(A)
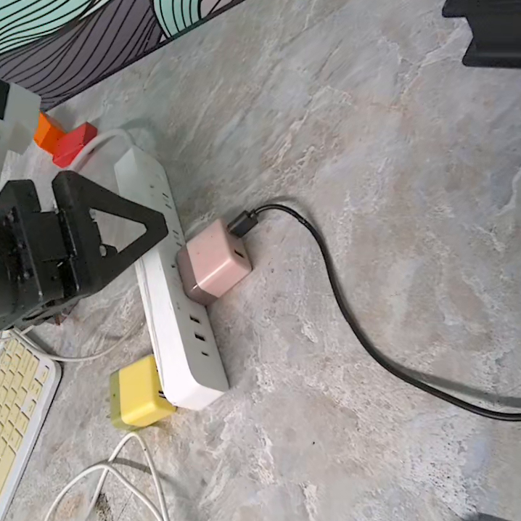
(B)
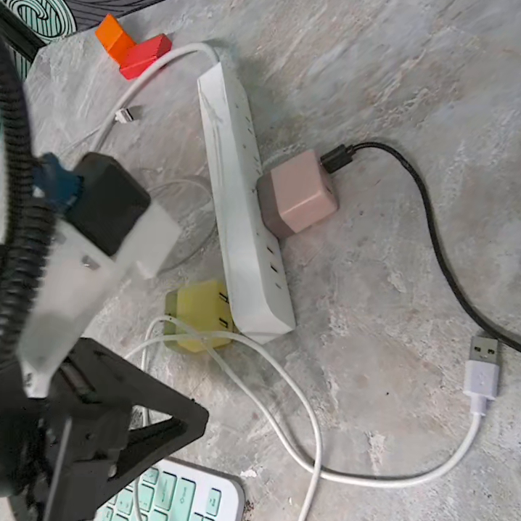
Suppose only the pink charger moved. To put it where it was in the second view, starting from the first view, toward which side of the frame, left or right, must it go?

right

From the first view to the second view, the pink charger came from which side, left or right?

left

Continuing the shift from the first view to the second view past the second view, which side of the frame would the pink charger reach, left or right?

right

